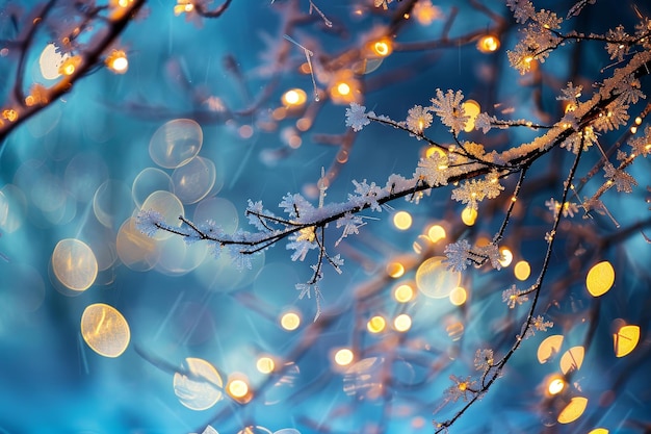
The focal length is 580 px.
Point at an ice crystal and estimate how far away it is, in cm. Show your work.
Pixel: (450, 109)
Edge pixels: (438, 88), (462, 130)
Span in pixels = √((462 − 438)² + (130 − 88)²) = 48 px
Physical span ≈ 1.5 cm
Distance from the camera = focal length × physical span / span in pixels = 580 × 1.5 / 48 = 18.1 cm
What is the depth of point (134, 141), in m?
0.268
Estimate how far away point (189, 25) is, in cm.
26.2
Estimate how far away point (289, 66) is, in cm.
26.8
